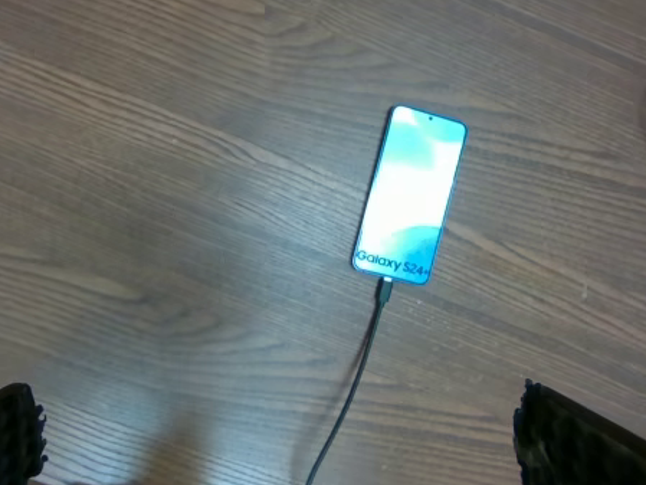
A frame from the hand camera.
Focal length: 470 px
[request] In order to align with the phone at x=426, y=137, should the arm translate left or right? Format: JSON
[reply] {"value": "right"}
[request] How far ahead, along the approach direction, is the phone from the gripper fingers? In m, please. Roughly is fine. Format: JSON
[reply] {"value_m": 0.36}
